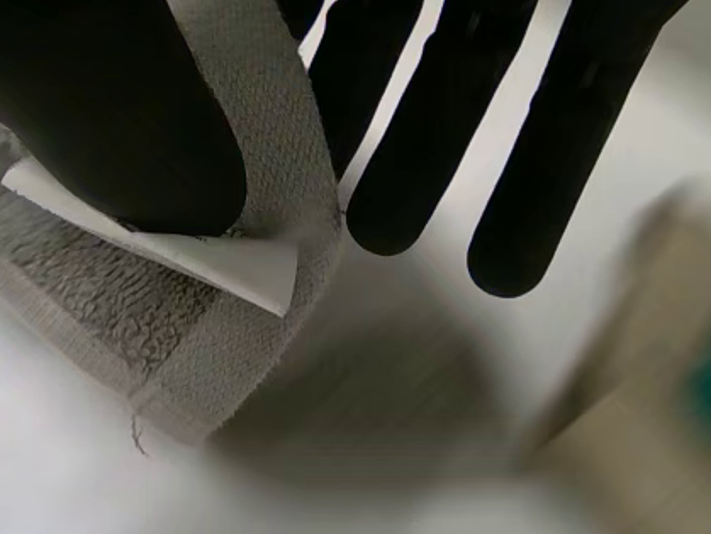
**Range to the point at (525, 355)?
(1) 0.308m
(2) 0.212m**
1

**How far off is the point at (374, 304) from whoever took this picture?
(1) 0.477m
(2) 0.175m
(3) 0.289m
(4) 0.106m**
3

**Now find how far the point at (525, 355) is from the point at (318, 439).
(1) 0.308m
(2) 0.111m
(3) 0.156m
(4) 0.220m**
2

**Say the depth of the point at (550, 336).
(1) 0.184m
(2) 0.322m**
2

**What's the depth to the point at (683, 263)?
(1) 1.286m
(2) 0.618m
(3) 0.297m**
3

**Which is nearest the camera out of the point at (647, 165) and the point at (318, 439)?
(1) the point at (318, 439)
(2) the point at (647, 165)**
1

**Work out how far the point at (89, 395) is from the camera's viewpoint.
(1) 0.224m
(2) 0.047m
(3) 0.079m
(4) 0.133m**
1

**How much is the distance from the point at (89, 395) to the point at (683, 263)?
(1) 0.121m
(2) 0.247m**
2

